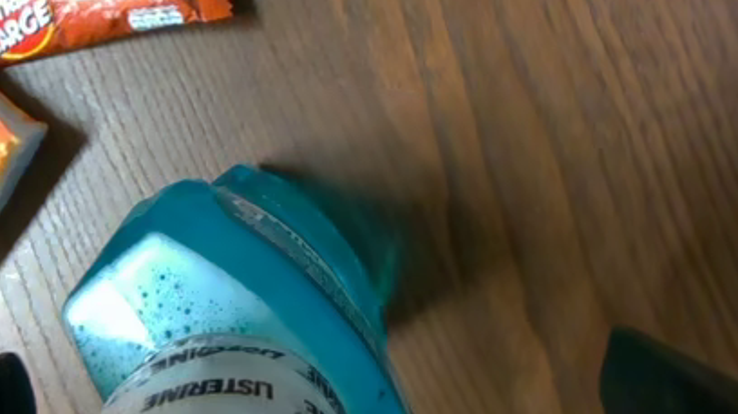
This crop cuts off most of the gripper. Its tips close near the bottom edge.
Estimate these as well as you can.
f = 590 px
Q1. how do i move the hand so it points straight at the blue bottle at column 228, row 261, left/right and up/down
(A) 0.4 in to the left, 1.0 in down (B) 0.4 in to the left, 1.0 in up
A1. B

